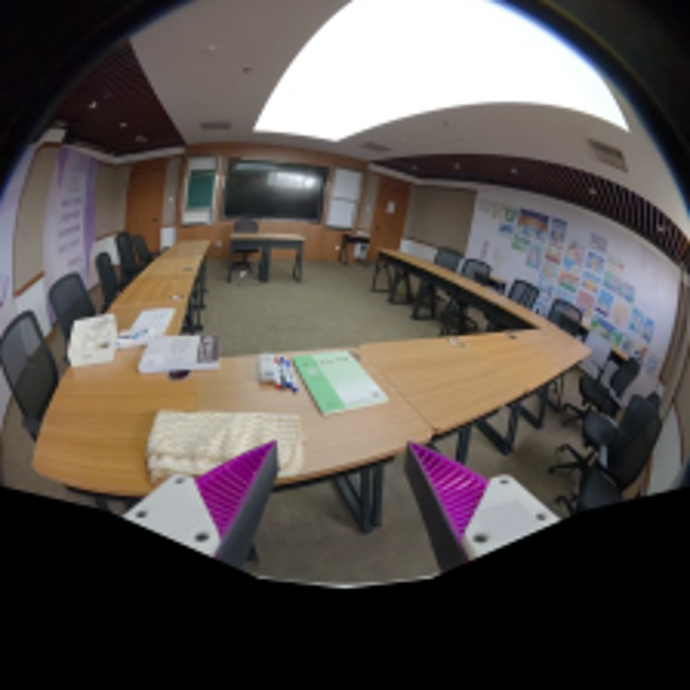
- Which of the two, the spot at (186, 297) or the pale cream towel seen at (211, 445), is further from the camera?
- The spot at (186, 297)
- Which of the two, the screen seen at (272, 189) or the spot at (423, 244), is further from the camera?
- The spot at (423, 244)
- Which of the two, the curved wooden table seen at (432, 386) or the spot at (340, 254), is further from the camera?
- The spot at (340, 254)
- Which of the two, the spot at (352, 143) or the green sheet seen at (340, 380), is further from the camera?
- The spot at (352, 143)
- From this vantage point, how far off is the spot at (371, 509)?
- Approx. 1098 millimeters
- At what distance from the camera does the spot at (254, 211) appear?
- Approx. 5132 millimeters
